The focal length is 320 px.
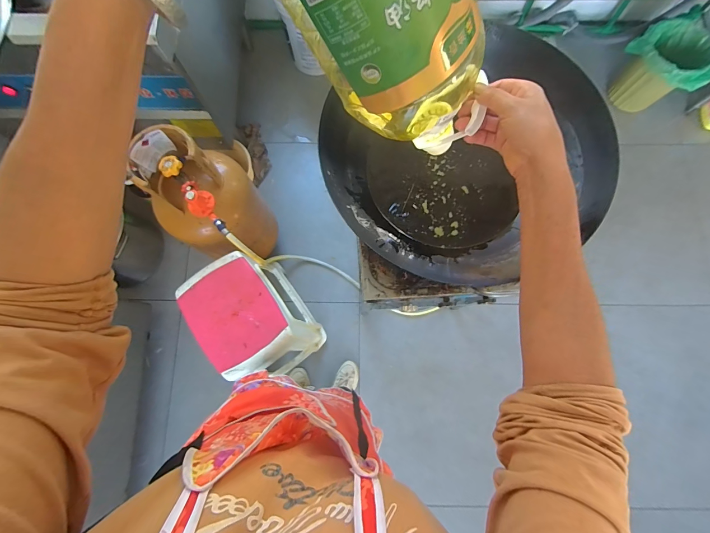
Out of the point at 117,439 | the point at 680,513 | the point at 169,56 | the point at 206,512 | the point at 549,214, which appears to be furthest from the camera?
the point at 680,513

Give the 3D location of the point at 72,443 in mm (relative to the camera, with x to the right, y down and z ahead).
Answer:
(-181, 113, 202)

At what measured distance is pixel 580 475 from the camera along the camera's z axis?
22.5cm

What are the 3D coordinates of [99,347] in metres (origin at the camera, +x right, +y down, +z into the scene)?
(-0.189, 0.060, 0.234)

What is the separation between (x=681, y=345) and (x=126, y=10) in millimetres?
2139

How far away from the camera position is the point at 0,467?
163mm

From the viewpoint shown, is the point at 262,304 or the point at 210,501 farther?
the point at 262,304

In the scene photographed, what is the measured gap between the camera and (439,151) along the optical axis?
0.44 m

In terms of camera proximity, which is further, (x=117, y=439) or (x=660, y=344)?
(x=660, y=344)

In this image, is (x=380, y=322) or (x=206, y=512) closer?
(x=206, y=512)

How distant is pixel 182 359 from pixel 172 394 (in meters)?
0.15

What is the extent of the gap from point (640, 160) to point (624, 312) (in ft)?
2.41

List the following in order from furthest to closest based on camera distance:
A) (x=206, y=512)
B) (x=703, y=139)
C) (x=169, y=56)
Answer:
(x=703, y=139) > (x=169, y=56) > (x=206, y=512)

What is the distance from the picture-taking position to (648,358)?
5.046ft

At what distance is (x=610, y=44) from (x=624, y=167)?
2.201ft

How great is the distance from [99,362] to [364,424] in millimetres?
588

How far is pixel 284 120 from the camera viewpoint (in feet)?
6.21

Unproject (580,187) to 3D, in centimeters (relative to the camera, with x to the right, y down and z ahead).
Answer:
(48.1, -16.8, 67.2)

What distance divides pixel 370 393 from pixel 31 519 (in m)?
1.33

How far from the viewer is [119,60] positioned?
188 millimetres

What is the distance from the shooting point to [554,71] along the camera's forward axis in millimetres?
682

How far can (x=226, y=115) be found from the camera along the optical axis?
124.6 centimetres

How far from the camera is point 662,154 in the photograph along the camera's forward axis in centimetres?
142.4
